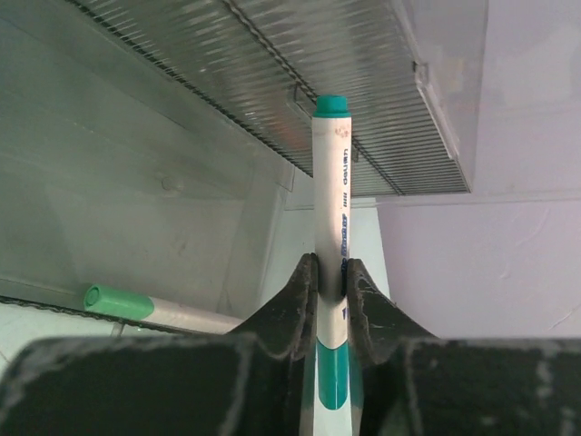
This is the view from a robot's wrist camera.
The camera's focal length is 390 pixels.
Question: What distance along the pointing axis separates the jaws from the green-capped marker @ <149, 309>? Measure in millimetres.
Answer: Around 11 millimeters

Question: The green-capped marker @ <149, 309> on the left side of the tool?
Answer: Yes

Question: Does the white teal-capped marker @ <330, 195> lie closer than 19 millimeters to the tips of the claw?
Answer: No

